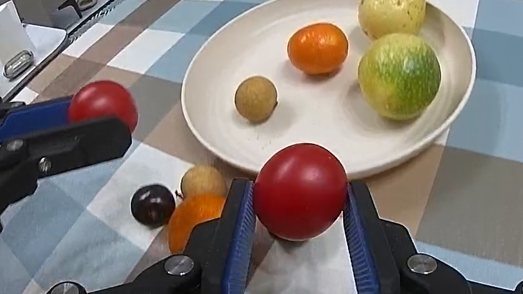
Operator: Were the wrist camera rolled upside down about its lens axis, would the dark plum show up to the left or right of the yellow-green fruit @ 400,76?
[a] right
[b] left
Robot: a
Operator: Would a block dropped immediately to the image-left of the yellow fruit @ 390,9 crowd the space between the yellow fruit @ 390,9 and the dark plum?
[a] no
[b] yes
Robot: b
Operator: Should the operator aim the camera further right or left to frame the yellow-green fruit @ 400,76 in the middle?
[a] right
[b] left
Robot: a
Operator: Is it true that the yellow fruit @ 390,9 is anywhere but the left half of the image?
[a] yes
[b] no
Robot: a
